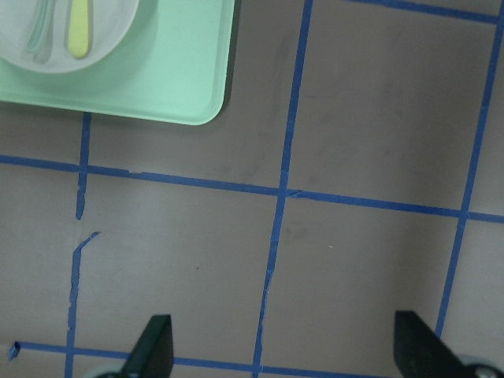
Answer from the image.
From the wrist cam's point of view, where is the plate at pixel (113, 16) relative to the gripper's aim, horizontally and vertically (centimeters)? Round it. Spell it out.
seventeen centimetres left / twenty-three centimetres up
